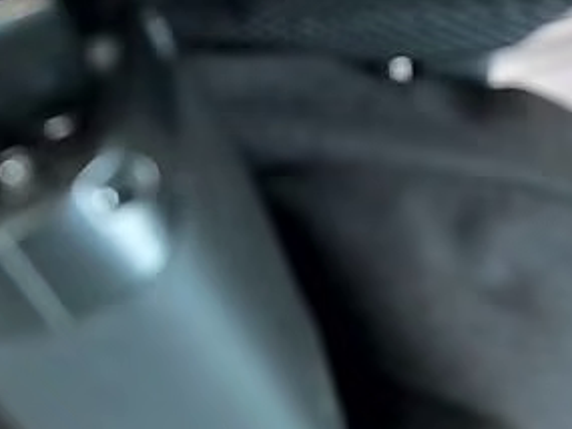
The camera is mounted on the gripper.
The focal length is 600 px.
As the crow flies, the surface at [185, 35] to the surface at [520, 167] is 49 millimetres.
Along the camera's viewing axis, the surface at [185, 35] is 70 millimetres out.
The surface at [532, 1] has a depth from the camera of 71 millimetres.
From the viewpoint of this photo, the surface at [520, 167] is 83 millimetres away.
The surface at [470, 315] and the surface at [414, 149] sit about 23 millimetres from each other.
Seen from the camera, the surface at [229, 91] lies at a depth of 72 millimetres.
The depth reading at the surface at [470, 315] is 77 millimetres.
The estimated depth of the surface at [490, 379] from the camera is 76 millimetres.
